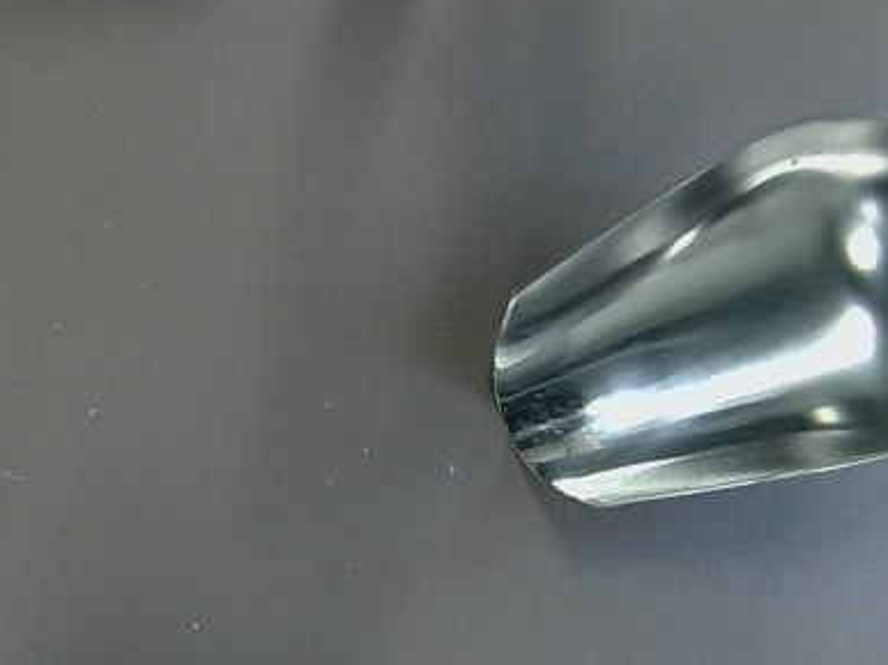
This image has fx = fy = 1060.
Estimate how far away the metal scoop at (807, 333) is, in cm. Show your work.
Real span ≈ 9.6 cm
Edge pixels: (764, 138), (837, 466)
Span in pixels = √((837 − 764)² + (466 − 138)²) = 336 px
Depth = focal length × real span / span in pixels = 1060 × 9.6 / 336 = 30.3 cm
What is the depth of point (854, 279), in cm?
29.4
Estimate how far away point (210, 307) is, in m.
0.338
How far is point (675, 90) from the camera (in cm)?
34.1
